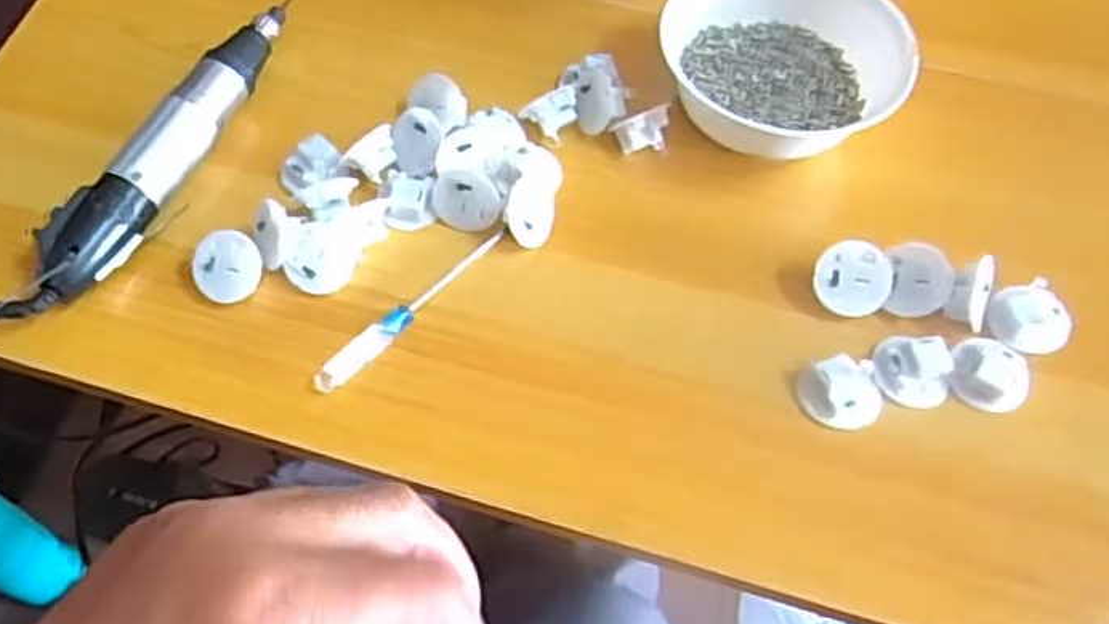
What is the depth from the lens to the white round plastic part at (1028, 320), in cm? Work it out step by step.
Opposite edges: (983, 322), (1073, 323)
True span across the view ≈ 4.1 cm
Apparent span = √((1073 - 983)² + (323 - 322)²) = 90 px
Focal length ≈ 950 px
Depth = focal length · true span / apparent span = 950 · 4.1 / 90 = 43.3 cm
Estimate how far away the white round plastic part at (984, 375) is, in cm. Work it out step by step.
Opposite edges: (948, 378), (1031, 378)
True span across the view ≈ 3.6 cm
Apparent span = 1031 - 948 = 83 px
Depth = focal length · true span / apparent span = 950 · 3.6 / 83 = 41.2 cm
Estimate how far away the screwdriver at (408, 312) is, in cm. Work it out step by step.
Opposite edges: (315, 389), (506, 231)
True span across the view ≈ 11.5 cm
Apparent span = √((506 - 315)² + (389 - 231)²) = 248 px
Depth = focal length · true span / apparent span = 950 · 11.5 / 248 = 44.1 cm
